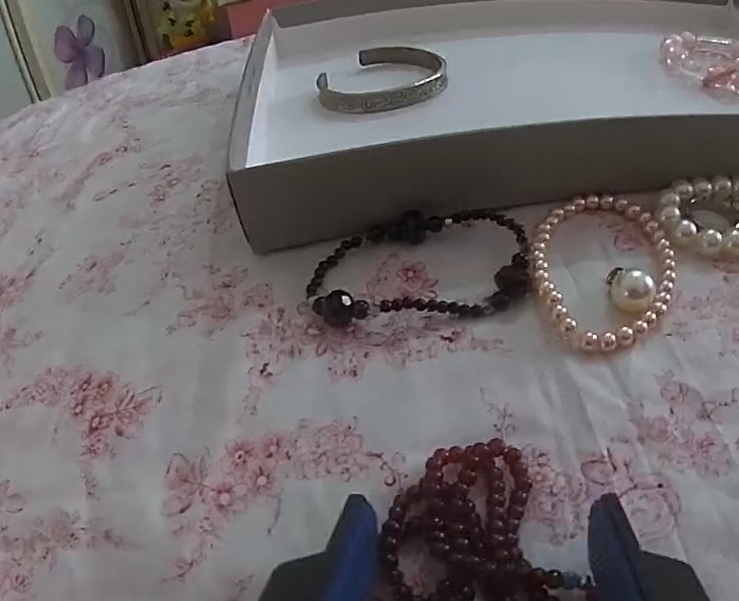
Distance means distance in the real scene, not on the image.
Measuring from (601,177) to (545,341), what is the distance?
74 mm

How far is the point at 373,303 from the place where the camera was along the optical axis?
7.05 inches

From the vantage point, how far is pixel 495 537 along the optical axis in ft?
0.39

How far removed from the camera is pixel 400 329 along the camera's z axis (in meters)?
0.17

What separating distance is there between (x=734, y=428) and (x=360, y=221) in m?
0.13

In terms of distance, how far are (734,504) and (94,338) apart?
7.96 inches

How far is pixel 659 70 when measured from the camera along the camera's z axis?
0.28 metres

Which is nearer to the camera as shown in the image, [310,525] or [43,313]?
[310,525]

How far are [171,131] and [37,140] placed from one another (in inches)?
5.23

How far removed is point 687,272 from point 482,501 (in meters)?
0.10

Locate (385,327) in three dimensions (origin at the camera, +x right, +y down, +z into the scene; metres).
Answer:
(0.005, 0.008, 0.172)

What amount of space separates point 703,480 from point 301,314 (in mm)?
124

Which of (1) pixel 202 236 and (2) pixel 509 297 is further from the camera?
(1) pixel 202 236

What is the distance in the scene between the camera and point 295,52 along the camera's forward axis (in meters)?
0.34

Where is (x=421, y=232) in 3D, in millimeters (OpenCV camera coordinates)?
(17, -23, 194)

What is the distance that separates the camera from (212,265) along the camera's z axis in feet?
0.68

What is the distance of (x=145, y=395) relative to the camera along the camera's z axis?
168 mm

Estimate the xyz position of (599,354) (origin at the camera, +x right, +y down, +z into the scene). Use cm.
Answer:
(6.3, 1.4, 15.2)

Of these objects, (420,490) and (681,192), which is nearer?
(420,490)

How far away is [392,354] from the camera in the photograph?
164 millimetres

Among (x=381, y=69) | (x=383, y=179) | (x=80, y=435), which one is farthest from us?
(x=381, y=69)

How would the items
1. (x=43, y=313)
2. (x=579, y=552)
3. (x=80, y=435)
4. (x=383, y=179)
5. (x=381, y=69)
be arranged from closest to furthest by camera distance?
(x=579, y=552) → (x=80, y=435) → (x=383, y=179) → (x=43, y=313) → (x=381, y=69)

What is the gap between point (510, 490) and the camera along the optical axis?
0.13 metres
